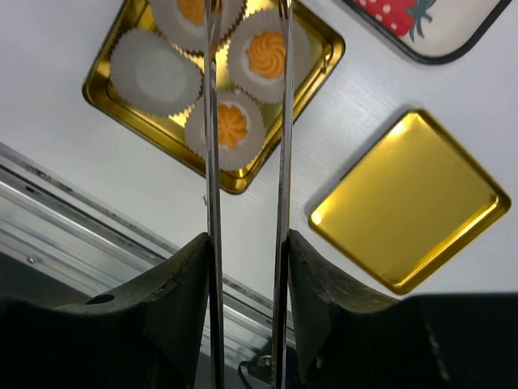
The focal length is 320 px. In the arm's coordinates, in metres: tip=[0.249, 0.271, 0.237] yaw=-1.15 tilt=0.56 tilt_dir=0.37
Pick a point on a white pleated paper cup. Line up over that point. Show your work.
White pleated paper cup: pixel (154, 77)
Where the gripper would land: (250, 160)
Error right in the image ≈ -0.093 m
Error up in the image ≈ 0.082 m
Image right, in the arm's axes = (cos(yaw), sin(yaw)) = (cos(-1.15), sin(-1.15)) = (0.408, -0.913)
Image up, in the arm's axes = (-sin(yaw), cos(yaw)) = (0.913, 0.408)
Move = error right × image right + error up × image up = -0.093 × (0.408, -0.913) + 0.082 × (0.913, 0.408) = (0.037, 0.118) m
New position = tip + move = (0.249, 0.271) + (0.037, 0.118) = (0.286, 0.389) m
Length of the move = √(0.037² + 0.118²) = 0.124 m
Lined up to begin with (within 0.02 m)? 0.124 ≥ 0.02, so no
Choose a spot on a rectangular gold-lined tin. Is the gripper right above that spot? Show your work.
Rectangular gold-lined tin: pixel (418, 198)
Where the gripper would land: (250, 160)
Error right in the image ≈ 0.196 m
Error up in the image ≈ -0.056 m
Image right, in the arm's axes = (cos(yaw), sin(yaw)) = (cos(-1.15), sin(-1.15)) = (0.408, -0.913)
Image up, in the arm's axes = (-sin(yaw), cos(yaw)) = (0.913, 0.408)
Move = error right × image right + error up × image up = 0.196 × (0.408, -0.913) + (-0.056) × (0.913, 0.408) = (0.029, -0.202) m
New position = tip + move = (0.249, 0.271) + (0.029, -0.202) = (0.278, 0.069) m
Length of the move = √(0.029² + (-0.202)²) = 0.204 m
Lined up (within 0.02 m)? 0.204 ≥ 0.02, so no
